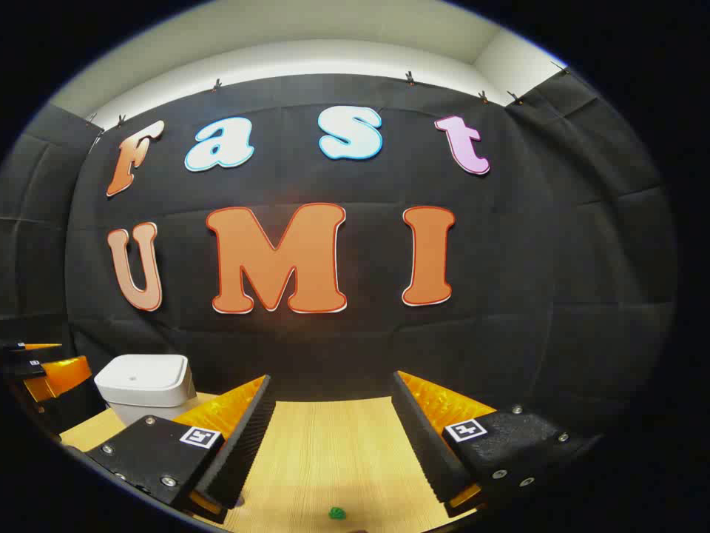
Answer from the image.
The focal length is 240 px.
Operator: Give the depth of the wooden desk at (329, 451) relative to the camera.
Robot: Around 0.372 m.
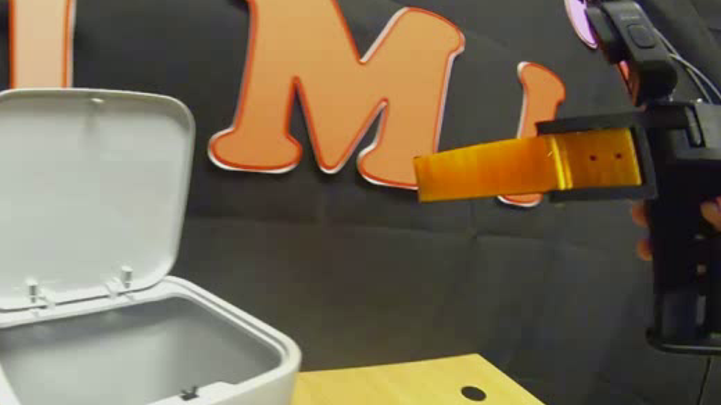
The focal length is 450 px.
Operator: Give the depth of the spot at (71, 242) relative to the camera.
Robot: Around 0.330 m.
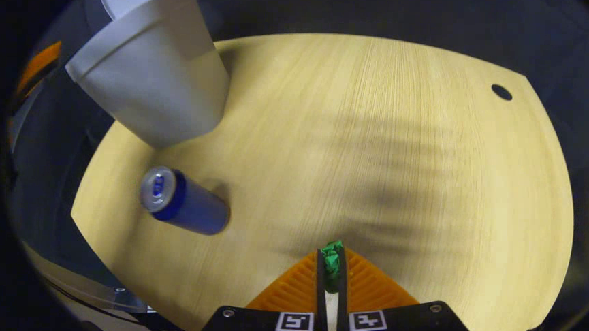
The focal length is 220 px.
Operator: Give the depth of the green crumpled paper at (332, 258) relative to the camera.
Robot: Around 0.128 m.
